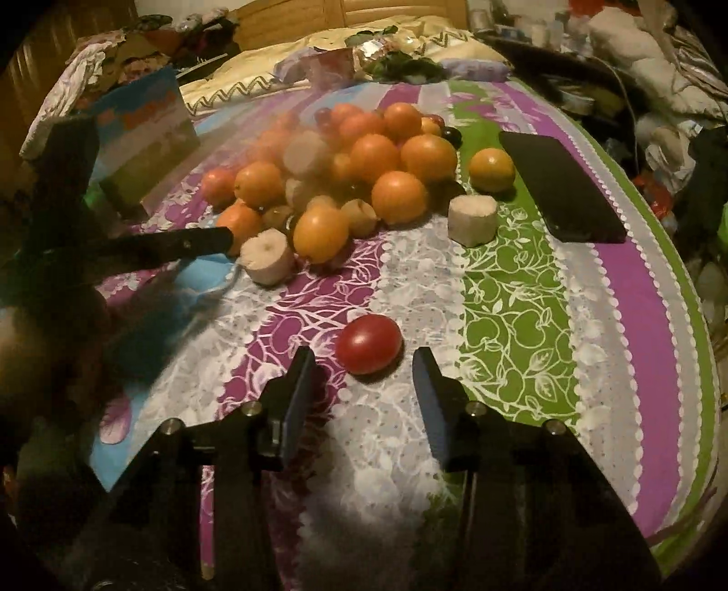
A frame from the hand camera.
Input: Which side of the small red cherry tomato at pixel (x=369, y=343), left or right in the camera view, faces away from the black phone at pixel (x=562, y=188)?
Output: left
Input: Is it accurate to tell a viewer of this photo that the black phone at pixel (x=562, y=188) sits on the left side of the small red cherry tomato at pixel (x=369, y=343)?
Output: no
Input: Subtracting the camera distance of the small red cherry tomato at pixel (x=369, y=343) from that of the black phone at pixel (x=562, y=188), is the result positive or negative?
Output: positive
